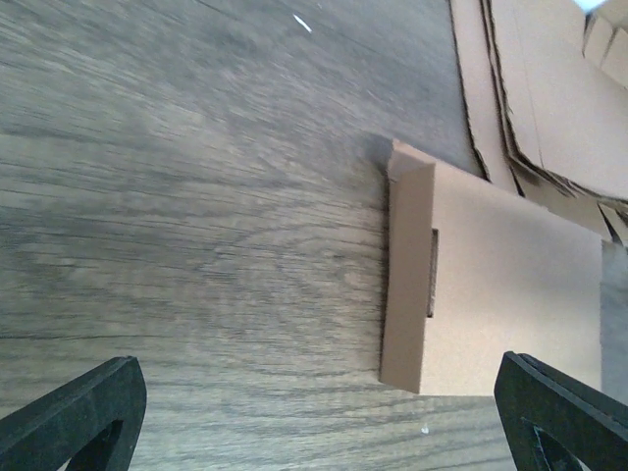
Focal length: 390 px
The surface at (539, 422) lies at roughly 7.8cm from the camera.
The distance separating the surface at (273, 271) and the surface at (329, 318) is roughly 4.2cm.
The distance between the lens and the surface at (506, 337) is 24.0cm.
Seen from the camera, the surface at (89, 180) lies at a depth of 16.8cm.
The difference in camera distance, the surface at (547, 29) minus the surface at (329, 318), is 29.0cm.
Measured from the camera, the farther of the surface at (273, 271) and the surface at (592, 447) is the surface at (273, 271).
